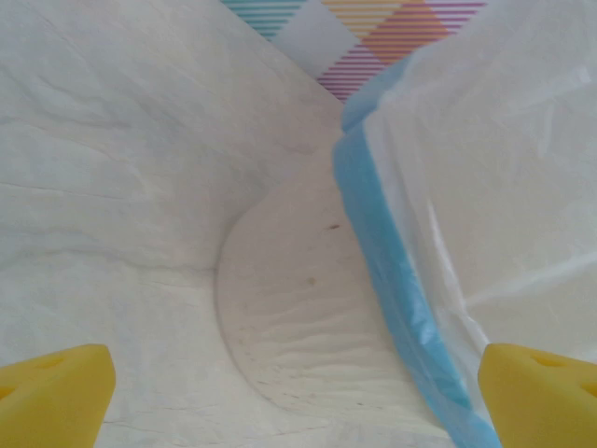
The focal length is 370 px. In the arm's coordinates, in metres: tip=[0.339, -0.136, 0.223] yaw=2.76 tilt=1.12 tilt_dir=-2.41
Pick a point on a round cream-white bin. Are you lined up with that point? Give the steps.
Round cream-white bin: pixel (315, 345)
Going straight down, the gripper lands at: (74, 396)
Gap right in the image ~ 0.090 m
Gap up in the image ~ 0.025 m
Image right, in the arm's axes = (cos(yaw), sin(yaw)) = (cos(2.76), sin(2.76)) = (-0.928, 0.372)
Image up, in the arm's axes = (-sin(yaw), cos(yaw)) = (-0.372, -0.928)
Move = gap right * image right + gap up * image up = 0.090 * (-0.928, 0.372) + 0.025 * (-0.372, -0.928) = (-0.093, 0.010) m
Target = tip + move = (0.339, -0.136) + (-0.093, 0.010) = (0.246, -0.126) m
Length of the move = sqrt((-0.093)**2 + 0.010**2) = 0.094 m
Lined up (within 0.02 m)? 0.094 >= 0.02, so no
